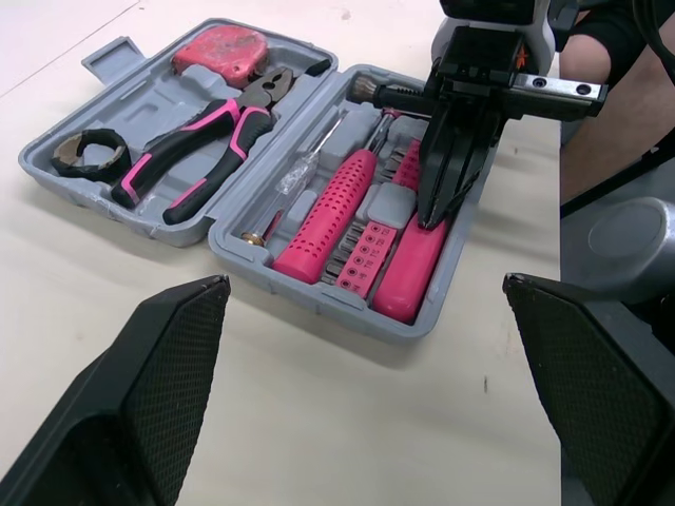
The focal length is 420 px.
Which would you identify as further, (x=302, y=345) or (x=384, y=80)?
(x=384, y=80)

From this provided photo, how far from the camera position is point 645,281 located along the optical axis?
0.310m

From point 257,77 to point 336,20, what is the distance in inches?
4.66

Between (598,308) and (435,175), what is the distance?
0.463 ft

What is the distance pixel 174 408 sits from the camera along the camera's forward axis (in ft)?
0.226

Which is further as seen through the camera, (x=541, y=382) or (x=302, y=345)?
(x=302, y=345)

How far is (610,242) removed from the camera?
1.143ft

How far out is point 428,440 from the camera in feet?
0.519

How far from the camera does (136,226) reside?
203 mm

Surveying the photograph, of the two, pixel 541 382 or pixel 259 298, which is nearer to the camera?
pixel 541 382

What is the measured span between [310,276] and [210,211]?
0.064 m

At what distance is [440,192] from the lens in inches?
7.91

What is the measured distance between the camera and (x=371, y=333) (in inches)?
7.10

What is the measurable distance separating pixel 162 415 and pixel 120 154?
0.206 meters

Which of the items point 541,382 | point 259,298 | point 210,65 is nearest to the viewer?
point 541,382

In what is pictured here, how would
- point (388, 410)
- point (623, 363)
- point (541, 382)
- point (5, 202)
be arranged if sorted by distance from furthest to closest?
point (5, 202), point (388, 410), point (541, 382), point (623, 363)

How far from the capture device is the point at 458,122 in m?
0.206

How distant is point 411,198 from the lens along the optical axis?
0.219 m

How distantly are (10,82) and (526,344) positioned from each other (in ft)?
1.234

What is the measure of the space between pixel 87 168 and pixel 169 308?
190mm

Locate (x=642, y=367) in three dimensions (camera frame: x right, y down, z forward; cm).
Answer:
(4.3, 1.6, 5.8)

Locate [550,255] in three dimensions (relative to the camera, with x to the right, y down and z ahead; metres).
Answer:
(0.111, 0.001, 0.215)

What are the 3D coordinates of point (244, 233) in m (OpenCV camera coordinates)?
(-0.047, -0.010, 0.205)
